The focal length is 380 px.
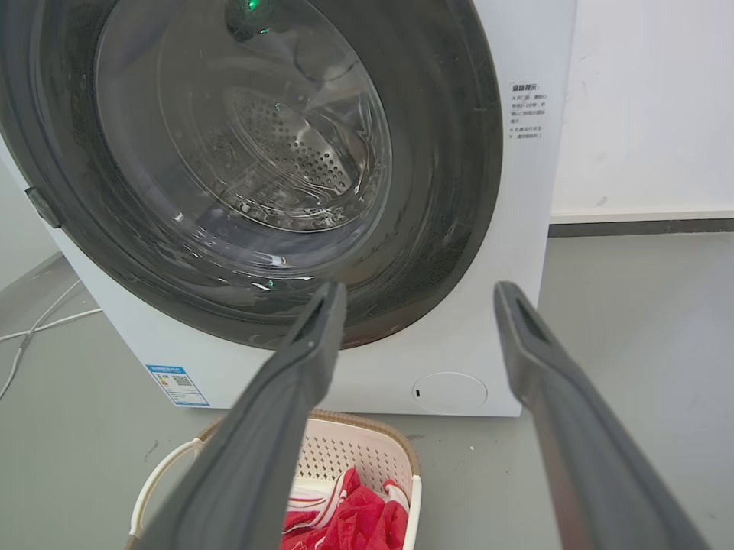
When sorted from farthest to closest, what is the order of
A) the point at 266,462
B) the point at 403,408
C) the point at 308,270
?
the point at 403,408 → the point at 308,270 → the point at 266,462

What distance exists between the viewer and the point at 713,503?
440mm

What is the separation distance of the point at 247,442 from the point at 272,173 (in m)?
0.425

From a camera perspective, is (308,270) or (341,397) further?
(341,397)

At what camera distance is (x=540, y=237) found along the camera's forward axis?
1.242 feet

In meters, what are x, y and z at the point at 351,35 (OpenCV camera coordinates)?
(-0.012, -0.186, 0.289)

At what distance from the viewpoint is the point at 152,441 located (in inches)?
28.25

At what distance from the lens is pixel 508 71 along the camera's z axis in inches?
11.64

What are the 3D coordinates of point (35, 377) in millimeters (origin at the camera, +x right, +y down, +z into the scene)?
(-764, 238, 929)

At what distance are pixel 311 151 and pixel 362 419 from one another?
33.7cm

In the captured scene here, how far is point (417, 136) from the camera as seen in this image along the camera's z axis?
0.316 metres

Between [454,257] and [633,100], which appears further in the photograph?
[633,100]

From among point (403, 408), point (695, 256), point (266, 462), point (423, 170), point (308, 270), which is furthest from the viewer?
point (695, 256)

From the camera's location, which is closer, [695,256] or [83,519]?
[83,519]

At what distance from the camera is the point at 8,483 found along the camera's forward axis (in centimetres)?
70.2

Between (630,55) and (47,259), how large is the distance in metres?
1.698

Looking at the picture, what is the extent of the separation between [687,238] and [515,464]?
2.597 ft

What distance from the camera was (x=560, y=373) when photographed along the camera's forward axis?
7.5 centimetres

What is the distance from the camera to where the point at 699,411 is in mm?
539

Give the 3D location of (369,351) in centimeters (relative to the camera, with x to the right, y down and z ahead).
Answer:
(0.4, 11.0, 54.1)

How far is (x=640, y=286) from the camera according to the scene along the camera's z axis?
0.782 m

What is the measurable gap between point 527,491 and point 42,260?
1492mm

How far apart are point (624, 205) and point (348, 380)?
0.823 meters
